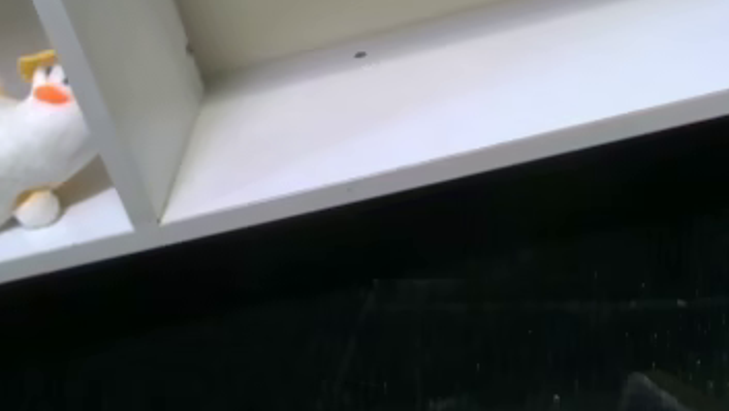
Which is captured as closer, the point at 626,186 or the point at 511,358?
the point at 511,358

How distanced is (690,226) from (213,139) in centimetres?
26.5

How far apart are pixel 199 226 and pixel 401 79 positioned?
6.17 inches

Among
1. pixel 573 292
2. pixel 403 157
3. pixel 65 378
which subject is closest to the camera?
pixel 403 157

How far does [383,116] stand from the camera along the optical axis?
36.2 centimetres

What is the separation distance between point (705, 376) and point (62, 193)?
316 mm

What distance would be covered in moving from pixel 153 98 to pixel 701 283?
0.946 feet

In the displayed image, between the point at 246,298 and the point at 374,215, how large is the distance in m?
0.10

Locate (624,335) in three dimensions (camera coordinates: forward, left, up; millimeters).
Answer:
(320, -117, -58)

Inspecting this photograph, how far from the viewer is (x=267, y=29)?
472 mm

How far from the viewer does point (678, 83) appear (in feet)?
1.04

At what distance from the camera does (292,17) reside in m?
0.47

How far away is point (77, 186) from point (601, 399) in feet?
0.90

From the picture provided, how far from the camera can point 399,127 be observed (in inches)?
13.67

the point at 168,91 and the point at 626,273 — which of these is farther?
the point at 168,91

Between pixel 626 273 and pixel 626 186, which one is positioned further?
pixel 626 186

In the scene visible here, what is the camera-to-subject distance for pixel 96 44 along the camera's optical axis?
11.32 inches

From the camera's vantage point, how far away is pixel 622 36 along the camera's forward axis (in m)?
0.38

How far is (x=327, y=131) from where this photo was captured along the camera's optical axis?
362 millimetres

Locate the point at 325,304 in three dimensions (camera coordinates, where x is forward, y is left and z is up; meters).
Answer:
(0.380, 0.023, -0.055)

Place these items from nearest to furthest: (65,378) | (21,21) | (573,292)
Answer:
(573,292), (65,378), (21,21)

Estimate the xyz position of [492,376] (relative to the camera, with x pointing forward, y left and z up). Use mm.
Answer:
(316, -57, -77)

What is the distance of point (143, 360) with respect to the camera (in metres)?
0.38
